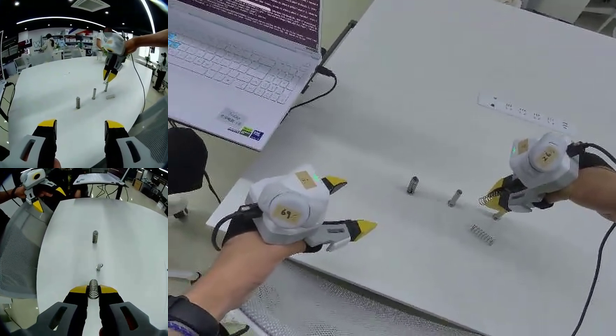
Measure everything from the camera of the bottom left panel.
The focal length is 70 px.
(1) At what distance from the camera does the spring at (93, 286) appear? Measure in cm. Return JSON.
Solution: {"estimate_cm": 11.5}
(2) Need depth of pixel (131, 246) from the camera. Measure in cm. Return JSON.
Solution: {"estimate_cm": 24.0}
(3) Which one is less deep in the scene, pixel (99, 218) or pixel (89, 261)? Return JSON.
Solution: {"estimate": "pixel (89, 261)"}
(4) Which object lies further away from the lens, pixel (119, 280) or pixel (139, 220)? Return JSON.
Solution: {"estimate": "pixel (139, 220)"}
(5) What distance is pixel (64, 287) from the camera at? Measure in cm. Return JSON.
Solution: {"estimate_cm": 20.7}
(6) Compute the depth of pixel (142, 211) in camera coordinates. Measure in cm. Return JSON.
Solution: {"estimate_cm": 32.7}
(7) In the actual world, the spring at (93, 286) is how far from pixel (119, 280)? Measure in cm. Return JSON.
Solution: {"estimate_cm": 13.1}
